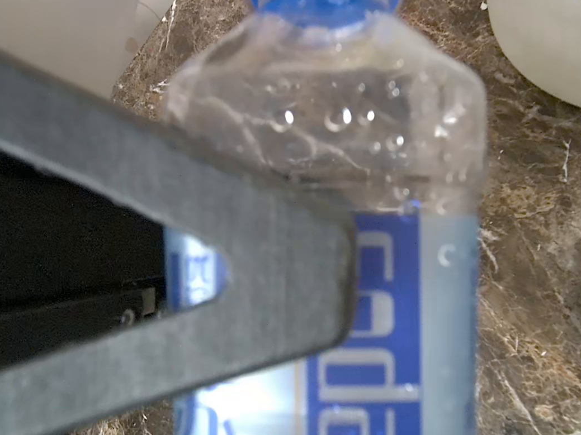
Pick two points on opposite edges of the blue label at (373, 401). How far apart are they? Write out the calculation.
True size: about 1.5 cm
Edge pixels: (307, 401), (419, 401)
Size in pixels = 419 - 307 = 112 px
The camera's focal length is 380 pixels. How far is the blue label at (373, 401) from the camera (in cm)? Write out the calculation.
Depth = focal length * true size / size in pixels = 380 * 1.5 / 112 = 5.1 cm
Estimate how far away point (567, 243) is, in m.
0.21
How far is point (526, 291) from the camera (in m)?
0.21
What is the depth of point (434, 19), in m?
0.29
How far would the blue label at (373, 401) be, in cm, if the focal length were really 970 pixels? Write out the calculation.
Depth = focal length * true size / size in pixels = 970 * 1.5 / 112 = 13.0 cm
